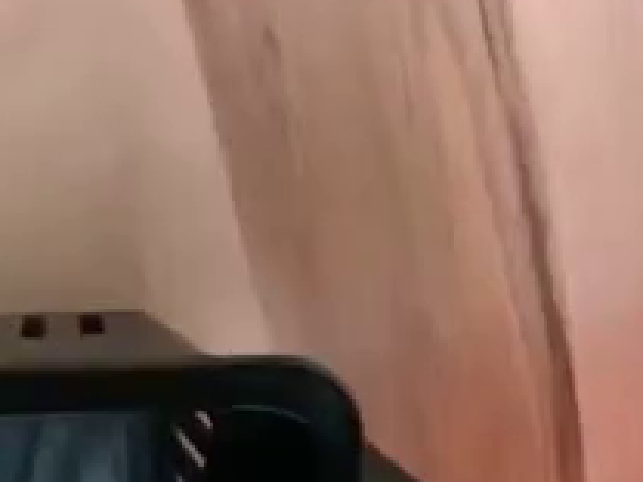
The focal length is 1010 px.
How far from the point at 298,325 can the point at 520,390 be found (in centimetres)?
3.6

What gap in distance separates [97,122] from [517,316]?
0.218 feet

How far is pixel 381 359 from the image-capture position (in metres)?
0.146

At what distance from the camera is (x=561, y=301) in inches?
5.92

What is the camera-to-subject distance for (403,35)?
0.133m

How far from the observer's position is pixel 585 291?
15.1cm

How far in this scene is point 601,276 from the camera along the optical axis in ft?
0.494

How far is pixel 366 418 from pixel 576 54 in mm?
58

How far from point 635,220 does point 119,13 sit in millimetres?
78

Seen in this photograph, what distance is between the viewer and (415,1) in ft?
0.434

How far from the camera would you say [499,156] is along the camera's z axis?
141 millimetres

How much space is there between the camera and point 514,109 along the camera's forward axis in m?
0.140

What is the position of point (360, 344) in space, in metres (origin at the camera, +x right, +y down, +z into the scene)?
(0.005, 0.015, 0.145)

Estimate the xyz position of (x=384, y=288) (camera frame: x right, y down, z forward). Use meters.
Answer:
(0.008, 0.007, 0.143)

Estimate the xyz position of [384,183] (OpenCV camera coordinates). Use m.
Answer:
(0.008, -0.008, 0.139)

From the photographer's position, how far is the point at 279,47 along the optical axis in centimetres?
13.0

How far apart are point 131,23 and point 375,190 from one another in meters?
0.039

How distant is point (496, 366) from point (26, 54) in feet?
0.262
